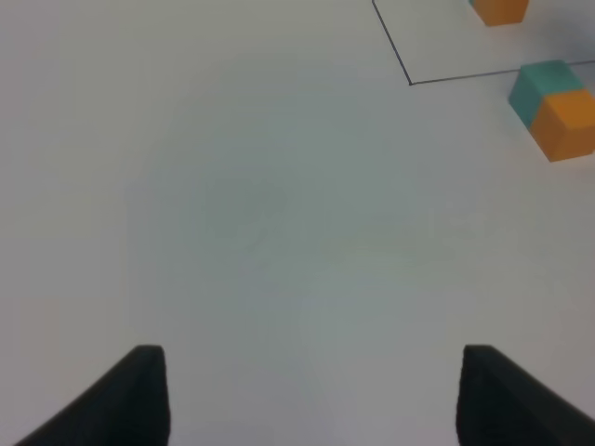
Operator question: how far should I jog the arm left/right and up/down to center on the teal cube at x=542, y=79? Report lengths in cm. Answer in a sentence.
To line the gripper up with the teal cube at x=542, y=79, it should move 20.5 centimeters right and 0.0 centimeters up.
How far away does the orange cube at x=562, y=127 sit from the point where this was shot? Report lengths in cm. Answer in a sentence.
From the viewpoint of this photo, the orange cube at x=562, y=127 is 45.8 centimeters away.
what is distance of the teal cube at x=542, y=79 to the camera
Report lengths in cm. Answer in a sentence.
The estimated depth of the teal cube at x=542, y=79 from the camera is 48.9 centimeters.
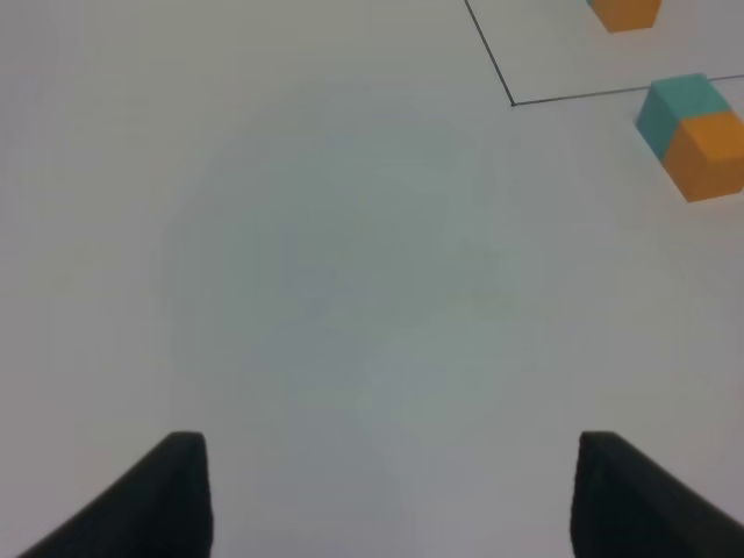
Operator question: how far should I jog the arm left/right and up/down to center on the teal cube at x=682, y=98? Report lengths in cm. Answer in a sentence.
To line the gripper up with the teal cube at x=682, y=98, it should move 20.8 centimeters right and 0.1 centimeters up.
How far away does the teal cube at x=682, y=98 sit from the point where this was shot? Report lengths in cm. Answer in a sentence.
From the viewpoint of this photo, the teal cube at x=682, y=98 is 49.0 centimeters away.
what is distance of the orange cube at x=703, y=159 to the camera
Report lengths in cm. Answer in a sentence.
The estimated depth of the orange cube at x=703, y=159 from the camera is 45.8 centimeters.
